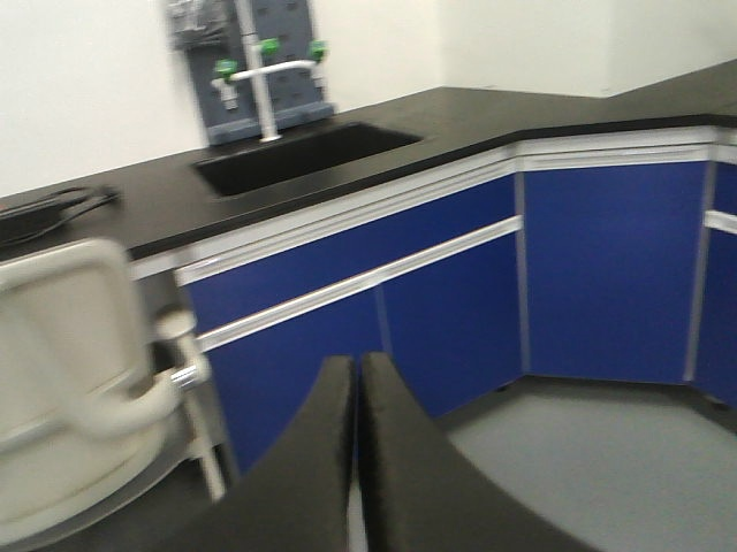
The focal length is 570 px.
Is it more than 3.4 metres from the camera to the spot at pixel (401,27)?
no

Tell me how far into the scene the spot at pixel (221,28) sits, measured from the camera.
~1.51 metres

Can you tell how far the spot at pixel (28,424) is from the camera?
~0.80 metres

Depth of the spot at pixel (622,71) from the viewer?
~1.39 metres

Let me know the depth of the spot at pixel (629,409).
~1.51 metres

How much distance separates the camera from the spot at pixel (268,312)?
~1.12 metres

I'd like the distance from the camera to the spot at pixel (364,41).
~1.79 metres

